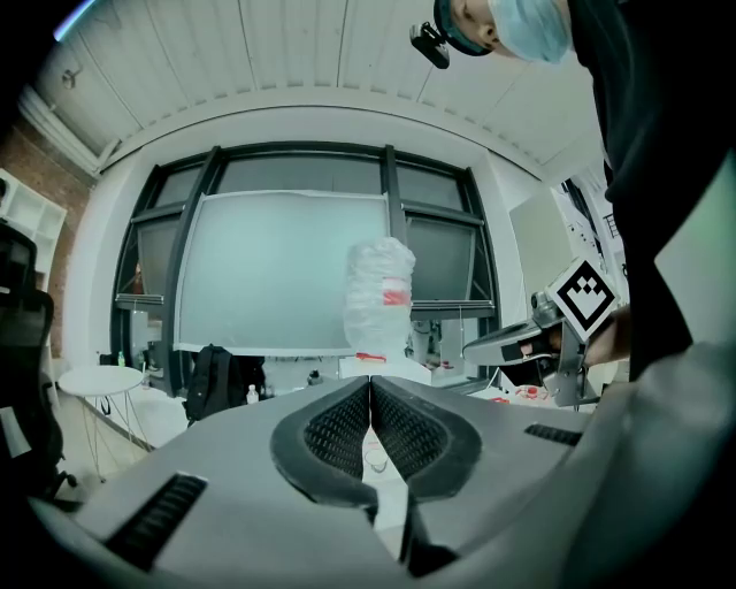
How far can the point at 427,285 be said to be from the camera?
1.40 metres

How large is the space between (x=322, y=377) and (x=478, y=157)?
2.69 meters

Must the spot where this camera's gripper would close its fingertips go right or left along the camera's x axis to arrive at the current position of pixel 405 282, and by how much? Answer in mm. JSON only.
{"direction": "right", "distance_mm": 135}

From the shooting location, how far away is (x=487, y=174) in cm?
140.2

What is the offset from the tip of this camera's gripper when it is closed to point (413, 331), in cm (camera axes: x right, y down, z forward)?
(35.9, 26.8, 126.0)

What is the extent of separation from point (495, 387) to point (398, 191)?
1.84 metres

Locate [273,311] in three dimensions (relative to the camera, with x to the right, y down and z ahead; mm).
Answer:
(-682, 133, 1146)

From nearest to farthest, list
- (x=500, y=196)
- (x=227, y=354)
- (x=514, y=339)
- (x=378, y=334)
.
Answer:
(x=514, y=339)
(x=378, y=334)
(x=227, y=354)
(x=500, y=196)

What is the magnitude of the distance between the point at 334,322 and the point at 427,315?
679 mm

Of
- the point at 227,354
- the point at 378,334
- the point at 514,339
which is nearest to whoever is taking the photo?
the point at 514,339

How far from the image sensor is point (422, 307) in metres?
1.22

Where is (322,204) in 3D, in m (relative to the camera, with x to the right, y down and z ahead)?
(-0.377, -0.727, 1.308)

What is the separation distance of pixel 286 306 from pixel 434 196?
175.0 centimetres

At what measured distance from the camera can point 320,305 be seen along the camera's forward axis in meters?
1.21

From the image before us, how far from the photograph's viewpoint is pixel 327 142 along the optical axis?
1360 millimetres

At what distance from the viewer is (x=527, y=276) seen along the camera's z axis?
3.595ft

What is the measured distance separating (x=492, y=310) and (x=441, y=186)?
1.40 meters

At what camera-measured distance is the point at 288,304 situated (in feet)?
3.84

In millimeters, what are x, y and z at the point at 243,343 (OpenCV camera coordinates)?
(-908, 370, 1072)

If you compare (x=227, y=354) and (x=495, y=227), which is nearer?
(x=227, y=354)

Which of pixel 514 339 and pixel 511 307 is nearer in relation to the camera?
pixel 514 339

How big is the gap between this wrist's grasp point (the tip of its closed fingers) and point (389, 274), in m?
0.53

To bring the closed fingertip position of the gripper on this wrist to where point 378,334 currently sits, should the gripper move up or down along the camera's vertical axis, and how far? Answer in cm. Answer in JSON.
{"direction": "down", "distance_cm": 8.9}

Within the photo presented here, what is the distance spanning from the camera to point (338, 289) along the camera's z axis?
124.9 centimetres

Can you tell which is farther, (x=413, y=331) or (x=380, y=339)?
(x=413, y=331)

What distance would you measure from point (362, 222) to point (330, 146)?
922 mm

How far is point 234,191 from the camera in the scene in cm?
125.8
